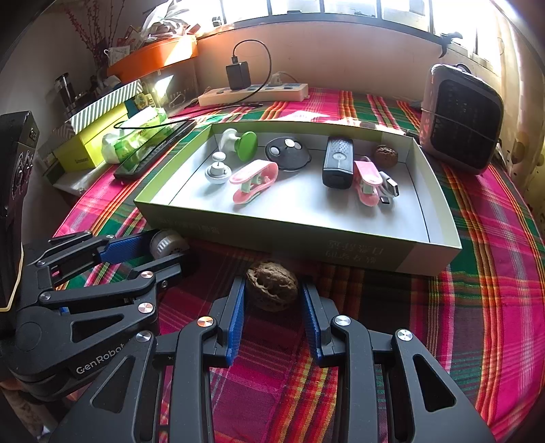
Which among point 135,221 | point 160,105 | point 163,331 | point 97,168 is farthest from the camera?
point 160,105

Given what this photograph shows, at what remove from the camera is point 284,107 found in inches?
13.48

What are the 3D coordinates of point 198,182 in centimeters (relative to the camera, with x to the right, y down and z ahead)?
(-7.6, -4.9, 20.9)

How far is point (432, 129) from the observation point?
0.589ft

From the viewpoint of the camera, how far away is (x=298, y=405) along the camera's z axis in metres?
0.083

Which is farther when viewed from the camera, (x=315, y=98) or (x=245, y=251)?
(x=315, y=98)

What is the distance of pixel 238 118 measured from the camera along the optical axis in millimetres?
326

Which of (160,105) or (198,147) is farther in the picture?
(160,105)

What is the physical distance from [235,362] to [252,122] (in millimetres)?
231

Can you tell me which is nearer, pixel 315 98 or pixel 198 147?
pixel 198 147

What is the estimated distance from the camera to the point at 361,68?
0.369 meters

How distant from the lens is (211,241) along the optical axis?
15.5 cm

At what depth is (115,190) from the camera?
0.789ft

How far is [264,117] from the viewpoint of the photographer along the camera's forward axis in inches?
12.31

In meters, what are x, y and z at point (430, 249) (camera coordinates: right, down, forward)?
(0.094, 0.012, 0.097)

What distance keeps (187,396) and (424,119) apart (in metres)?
0.326

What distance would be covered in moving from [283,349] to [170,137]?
0.342 meters

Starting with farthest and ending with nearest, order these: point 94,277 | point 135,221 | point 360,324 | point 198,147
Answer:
point 198,147
point 135,221
point 94,277
point 360,324

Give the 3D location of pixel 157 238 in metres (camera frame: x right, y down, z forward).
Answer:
(-0.081, 0.007, 0.134)

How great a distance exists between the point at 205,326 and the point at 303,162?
17.1 centimetres

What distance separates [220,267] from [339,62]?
1.766ft

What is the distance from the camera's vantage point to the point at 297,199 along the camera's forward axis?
0.583ft

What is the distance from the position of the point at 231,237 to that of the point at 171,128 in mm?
314
